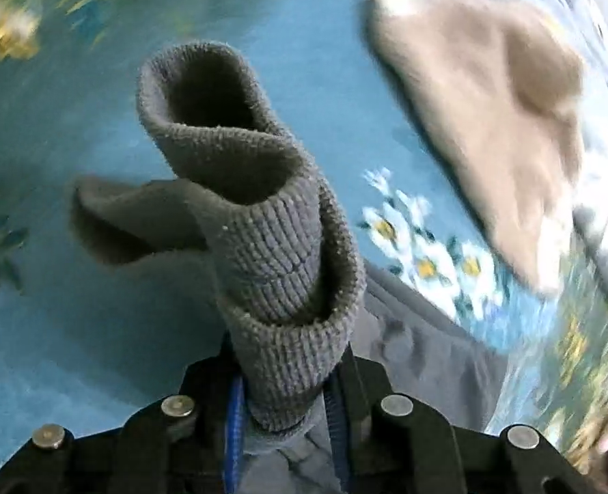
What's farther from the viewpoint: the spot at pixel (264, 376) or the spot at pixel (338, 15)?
The spot at pixel (338, 15)
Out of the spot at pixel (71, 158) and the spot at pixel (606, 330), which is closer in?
The spot at pixel (71, 158)
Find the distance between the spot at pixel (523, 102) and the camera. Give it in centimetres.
52 centimetres
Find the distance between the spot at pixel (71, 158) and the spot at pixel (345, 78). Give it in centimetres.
29 centimetres
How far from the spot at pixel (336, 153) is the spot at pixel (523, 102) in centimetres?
33 centimetres
